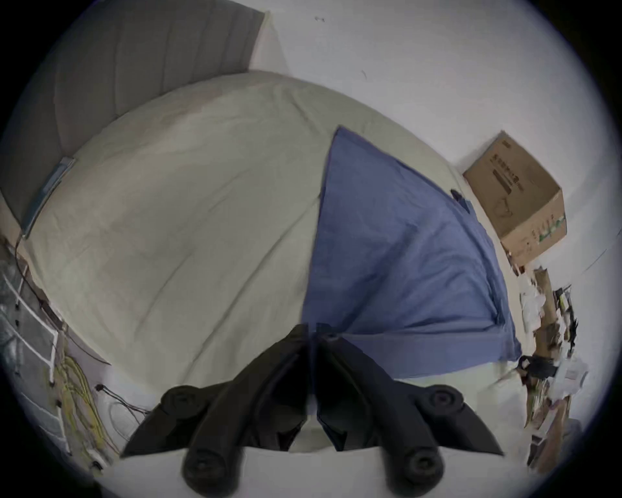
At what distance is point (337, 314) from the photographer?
0.149 meters

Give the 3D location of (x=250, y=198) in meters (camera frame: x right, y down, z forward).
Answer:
(-0.062, -0.052, 0.177)

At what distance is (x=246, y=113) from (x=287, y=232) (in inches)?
11.08

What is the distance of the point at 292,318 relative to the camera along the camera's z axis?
136 mm

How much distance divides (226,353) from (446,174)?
913 millimetres

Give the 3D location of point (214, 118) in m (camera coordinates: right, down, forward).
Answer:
(-0.166, -0.225, 0.235)

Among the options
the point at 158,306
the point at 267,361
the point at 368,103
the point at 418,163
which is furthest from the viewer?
the point at 368,103

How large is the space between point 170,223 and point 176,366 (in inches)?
4.59

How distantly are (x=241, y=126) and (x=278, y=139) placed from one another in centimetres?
6.8

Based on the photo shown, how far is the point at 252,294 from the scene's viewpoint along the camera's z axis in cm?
13.2

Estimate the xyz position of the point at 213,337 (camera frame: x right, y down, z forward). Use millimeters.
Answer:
(-68, 61, 106)

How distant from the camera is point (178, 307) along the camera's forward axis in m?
0.106

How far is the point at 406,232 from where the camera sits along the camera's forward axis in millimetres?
243

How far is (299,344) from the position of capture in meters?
0.083

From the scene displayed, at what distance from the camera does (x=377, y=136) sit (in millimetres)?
448

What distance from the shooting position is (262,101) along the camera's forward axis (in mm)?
327

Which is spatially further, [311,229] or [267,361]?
[311,229]

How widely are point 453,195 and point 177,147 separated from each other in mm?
712

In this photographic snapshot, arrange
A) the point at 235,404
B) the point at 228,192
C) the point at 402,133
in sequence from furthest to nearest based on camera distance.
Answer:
1. the point at 402,133
2. the point at 228,192
3. the point at 235,404

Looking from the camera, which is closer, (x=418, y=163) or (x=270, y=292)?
(x=270, y=292)

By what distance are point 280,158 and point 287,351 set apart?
0.231 meters

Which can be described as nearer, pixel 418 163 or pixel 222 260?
pixel 222 260

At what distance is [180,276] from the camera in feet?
0.384
